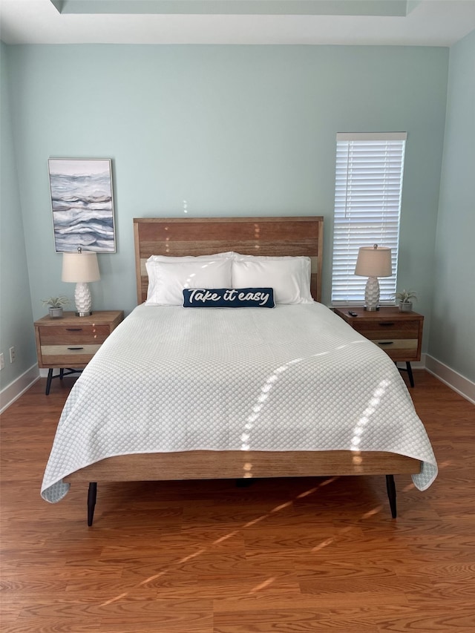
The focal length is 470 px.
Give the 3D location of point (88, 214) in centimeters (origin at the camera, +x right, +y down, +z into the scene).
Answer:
(-125, -85, 396)

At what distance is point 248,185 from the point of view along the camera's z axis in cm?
399

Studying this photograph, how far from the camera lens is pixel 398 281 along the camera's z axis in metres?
4.23

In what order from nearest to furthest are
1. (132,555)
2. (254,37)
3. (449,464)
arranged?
(132,555)
(449,464)
(254,37)

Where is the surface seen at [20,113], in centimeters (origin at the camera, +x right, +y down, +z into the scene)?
(-175, -163, 379)

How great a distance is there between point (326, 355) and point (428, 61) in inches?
118

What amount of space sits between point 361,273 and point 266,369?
1958 mm

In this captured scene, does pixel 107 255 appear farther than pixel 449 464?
Yes

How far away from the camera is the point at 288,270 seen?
3664 mm

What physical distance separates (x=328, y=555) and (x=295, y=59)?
3568 millimetres

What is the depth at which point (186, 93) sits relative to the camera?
3.81 meters

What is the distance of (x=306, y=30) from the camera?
11.3 ft

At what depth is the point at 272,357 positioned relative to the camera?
228 centimetres

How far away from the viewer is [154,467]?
6.98 feet

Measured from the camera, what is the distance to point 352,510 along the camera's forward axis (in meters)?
2.33

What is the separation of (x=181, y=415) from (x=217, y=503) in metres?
0.60

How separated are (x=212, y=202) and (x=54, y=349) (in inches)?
69.5

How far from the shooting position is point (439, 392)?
3.79 metres

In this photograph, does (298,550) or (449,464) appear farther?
(449,464)

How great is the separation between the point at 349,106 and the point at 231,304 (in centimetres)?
198

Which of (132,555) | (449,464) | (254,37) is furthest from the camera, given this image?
(254,37)

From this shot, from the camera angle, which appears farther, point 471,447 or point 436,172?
point 436,172

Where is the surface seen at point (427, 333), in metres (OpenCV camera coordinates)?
(1.75, 0.16, 4.32)
